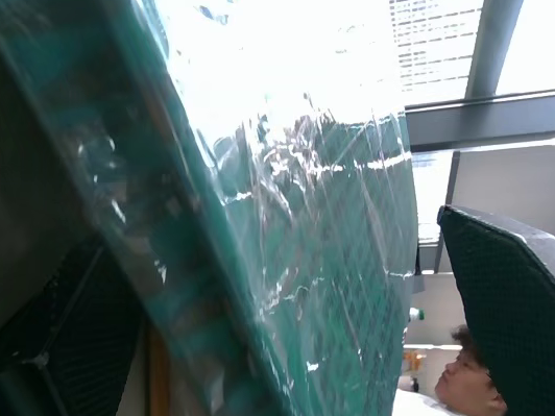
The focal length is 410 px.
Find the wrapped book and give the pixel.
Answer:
[270, 219]

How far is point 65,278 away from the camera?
0.222 ft

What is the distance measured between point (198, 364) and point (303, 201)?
0.127 feet

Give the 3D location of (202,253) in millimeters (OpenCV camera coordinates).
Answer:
(-11, 7, 63)

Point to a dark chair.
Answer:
(522, 322)

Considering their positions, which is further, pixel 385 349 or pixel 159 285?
pixel 385 349

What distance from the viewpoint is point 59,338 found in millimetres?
60

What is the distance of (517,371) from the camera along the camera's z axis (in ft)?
0.242

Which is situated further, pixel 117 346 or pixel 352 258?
pixel 352 258

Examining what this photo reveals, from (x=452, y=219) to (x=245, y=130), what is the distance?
5.6 cm

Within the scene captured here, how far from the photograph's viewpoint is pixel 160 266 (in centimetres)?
6.3

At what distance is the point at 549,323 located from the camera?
65 millimetres

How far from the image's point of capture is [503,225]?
8.3cm

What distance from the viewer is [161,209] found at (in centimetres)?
6.1

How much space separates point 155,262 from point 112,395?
0.103 feet

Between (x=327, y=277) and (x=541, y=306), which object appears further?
(x=327, y=277)

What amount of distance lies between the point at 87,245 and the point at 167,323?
0.023 meters

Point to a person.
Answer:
(468,373)

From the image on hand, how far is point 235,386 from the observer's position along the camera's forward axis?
0.219 feet

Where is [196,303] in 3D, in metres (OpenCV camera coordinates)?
(-0.013, 0.015, 0.064)
